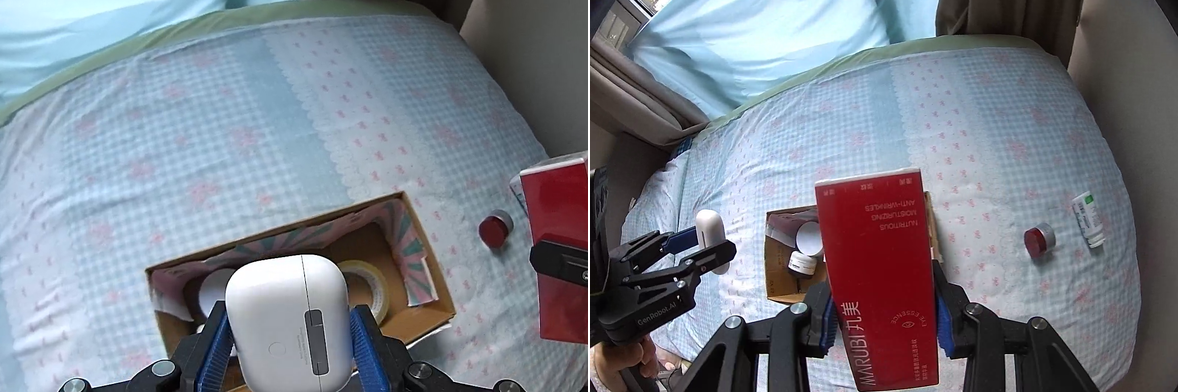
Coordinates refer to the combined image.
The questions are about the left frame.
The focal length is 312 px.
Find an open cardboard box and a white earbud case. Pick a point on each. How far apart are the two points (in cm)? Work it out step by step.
Open cardboard box: pixel (423, 257), depth ≈ 35.4 cm
White earbud case: pixel (288, 326), depth ≈ 9.5 cm
Gap across the image ≈ 16.0 cm
Depth gap = 35.4 − 9.5 = 25.9 cm
Straight-line distance = √(gap across the image² + depth gap²) = √(16.0² + 25.9²) = 30.4 cm
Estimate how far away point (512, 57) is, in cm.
61.6
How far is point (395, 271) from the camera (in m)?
0.426
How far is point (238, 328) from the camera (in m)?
0.097
